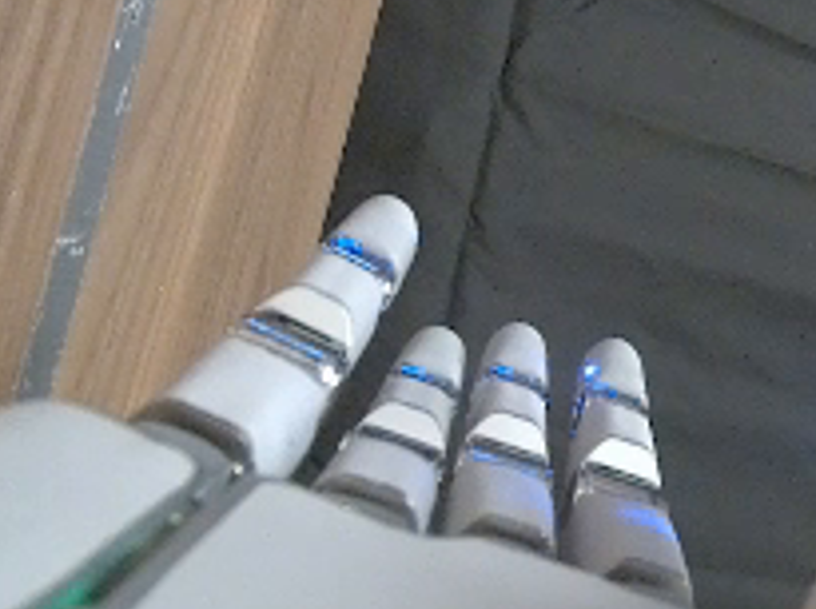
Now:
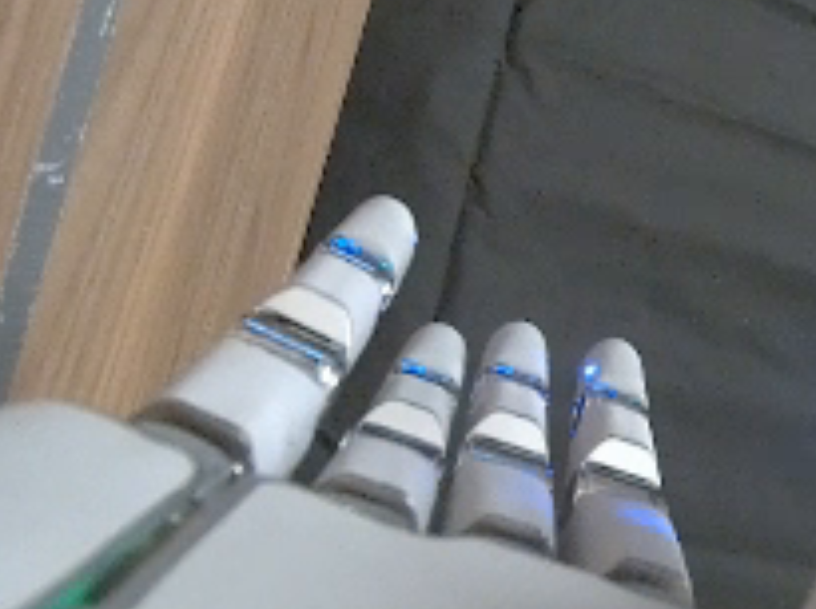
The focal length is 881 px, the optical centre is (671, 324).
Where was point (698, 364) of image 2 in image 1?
[695, 387]
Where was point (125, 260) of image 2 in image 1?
[140, 319]
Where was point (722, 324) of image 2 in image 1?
[719, 349]
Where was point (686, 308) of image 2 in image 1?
[683, 333]
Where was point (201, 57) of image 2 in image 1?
[209, 122]
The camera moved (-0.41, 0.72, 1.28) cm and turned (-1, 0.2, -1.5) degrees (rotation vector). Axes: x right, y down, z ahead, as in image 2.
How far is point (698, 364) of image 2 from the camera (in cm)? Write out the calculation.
Match in image 1: (695, 387)
Lens distortion: small
Corrected for the turn = (695, 387) rotated by (1, -0.2, 1.5) degrees = (690, 372)
Disparity in x = 690 - 698 = -8 px, too small to triangulate
Estimated depth: about 64.4 cm
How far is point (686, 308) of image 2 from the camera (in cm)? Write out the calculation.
Match in image 1: (683, 333)
Lens distortion: small
Corrected for the turn = (683, 333) rotated by (1, -0.2, 1.5) degrees = (680, 318)
Disparity in y = 318 - 308 = 10 px
Pixels from centre = 318 - 324 = -6 px
Depth = (focal length * move down - pixels from centre * move ahead) / disparity = (881 * 0.72 - (-6) * 1.28) / 10 = (634.32 - (-7.68)) / 10 = 642 / 10 = 64.2 cm
